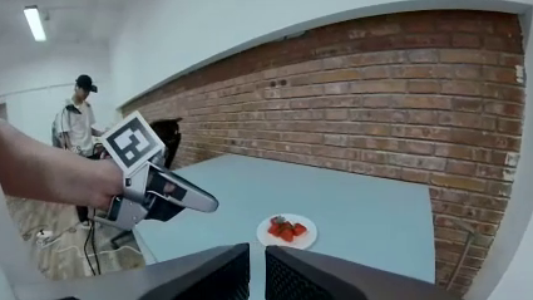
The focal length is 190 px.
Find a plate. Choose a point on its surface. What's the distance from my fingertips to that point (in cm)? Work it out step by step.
Where the fingertips would meet: pixel (244, 239), depth ≈ 10.7 cm
Plate: pixel (272, 237), depth ≈ 43.4 cm
Ahead = object depth − fingertip depth = 43.4 − 10.7 = 32.7 cm
Right of the fingertips ≈ 4.7 cm
Down from the fingertips ≈ 16.0 cm
Distance = √(ahead² + right² + down²) = √(32.7² + 4.7² + 16.0²) = 36.7 cm
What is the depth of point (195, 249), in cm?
41.7
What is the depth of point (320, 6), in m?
0.604
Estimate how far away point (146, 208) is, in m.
0.251
